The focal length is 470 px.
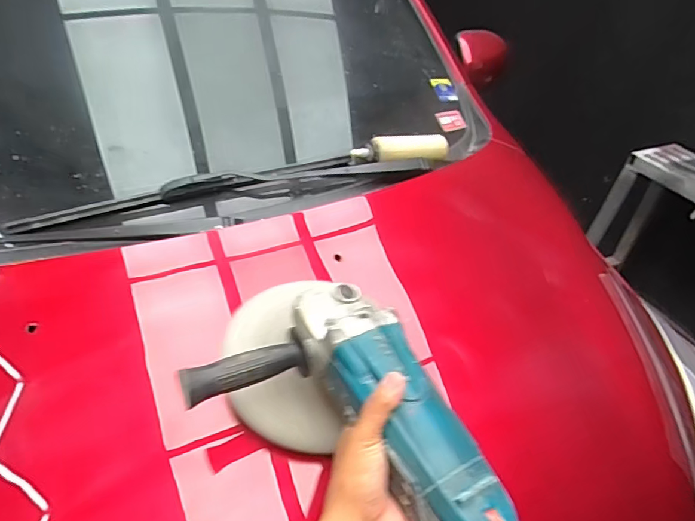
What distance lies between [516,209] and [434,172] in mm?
173

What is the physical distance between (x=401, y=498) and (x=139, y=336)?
174.1cm

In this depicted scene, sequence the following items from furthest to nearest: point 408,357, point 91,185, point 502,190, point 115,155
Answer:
1. point 115,155
2. point 502,190
3. point 91,185
4. point 408,357

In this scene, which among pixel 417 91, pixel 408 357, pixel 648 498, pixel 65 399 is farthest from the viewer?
pixel 65 399

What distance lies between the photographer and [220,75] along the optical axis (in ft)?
6.829

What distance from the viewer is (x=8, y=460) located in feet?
4.995

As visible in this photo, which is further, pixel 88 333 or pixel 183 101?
pixel 183 101

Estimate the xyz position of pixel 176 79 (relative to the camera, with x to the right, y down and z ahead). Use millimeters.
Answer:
(-720, -765, 1968)

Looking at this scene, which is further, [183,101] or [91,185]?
[183,101]

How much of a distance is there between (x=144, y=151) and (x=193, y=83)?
1.225 feet

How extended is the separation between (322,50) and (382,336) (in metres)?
1.987

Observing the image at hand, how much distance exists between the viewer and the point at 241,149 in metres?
1.971

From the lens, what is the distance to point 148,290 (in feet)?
6.705

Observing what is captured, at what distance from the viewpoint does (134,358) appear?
5.929 feet

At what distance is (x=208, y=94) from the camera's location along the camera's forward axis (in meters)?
2.020

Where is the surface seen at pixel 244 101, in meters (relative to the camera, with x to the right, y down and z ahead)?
(-0.457, -0.708, 2.074)

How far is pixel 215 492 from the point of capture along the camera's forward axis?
140.5 centimetres

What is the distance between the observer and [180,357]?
1964mm

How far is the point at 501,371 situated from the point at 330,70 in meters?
1.736

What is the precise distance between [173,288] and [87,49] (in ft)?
3.403

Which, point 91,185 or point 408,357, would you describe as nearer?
point 408,357

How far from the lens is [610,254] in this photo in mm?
2274

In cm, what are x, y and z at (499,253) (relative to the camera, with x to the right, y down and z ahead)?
(26.3, -1.3, 80.5)
